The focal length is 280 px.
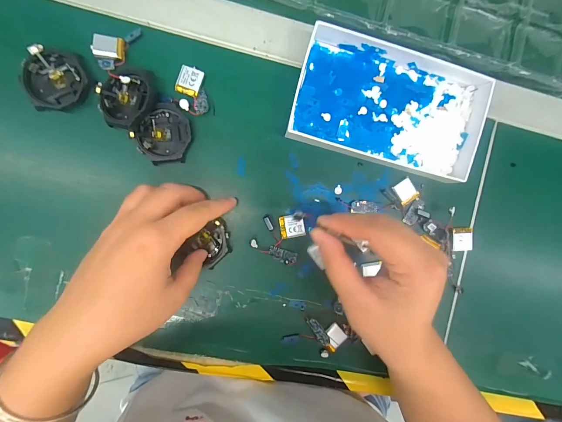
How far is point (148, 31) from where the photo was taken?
0.250 metres

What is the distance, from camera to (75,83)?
0.242 meters

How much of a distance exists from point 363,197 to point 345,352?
15.9 cm

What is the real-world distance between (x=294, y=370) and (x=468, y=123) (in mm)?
299

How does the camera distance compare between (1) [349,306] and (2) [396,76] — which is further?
(2) [396,76]

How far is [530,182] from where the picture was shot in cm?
57.7

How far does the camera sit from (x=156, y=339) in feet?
0.860

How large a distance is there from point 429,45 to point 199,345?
1.191 feet

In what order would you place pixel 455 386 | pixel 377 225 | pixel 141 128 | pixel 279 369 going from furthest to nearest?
1. pixel 279 369
2. pixel 141 128
3. pixel 455 386
4. pixel 377 225

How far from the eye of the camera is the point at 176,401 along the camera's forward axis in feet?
0.947

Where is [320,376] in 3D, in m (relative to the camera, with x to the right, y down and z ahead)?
(0.040, 0.167, 0.282)

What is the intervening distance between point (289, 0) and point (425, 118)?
0.565ft

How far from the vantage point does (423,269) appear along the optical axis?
0.533 ft

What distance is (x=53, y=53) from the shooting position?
0.237 meters

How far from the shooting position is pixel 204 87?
25.7 cm

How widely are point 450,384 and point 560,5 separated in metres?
0.409

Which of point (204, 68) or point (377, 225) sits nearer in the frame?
point (377, 225)

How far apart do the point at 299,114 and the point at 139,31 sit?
6.27 inches

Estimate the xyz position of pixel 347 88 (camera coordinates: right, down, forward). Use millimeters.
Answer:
(63, -117, 264)

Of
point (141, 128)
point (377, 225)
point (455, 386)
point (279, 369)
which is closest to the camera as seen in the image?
point (377, 225)

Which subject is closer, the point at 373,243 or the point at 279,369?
the point at 373,243

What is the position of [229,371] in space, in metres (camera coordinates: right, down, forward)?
(-0.049, 0.155, 0.269)

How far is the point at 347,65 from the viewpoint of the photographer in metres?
0.264
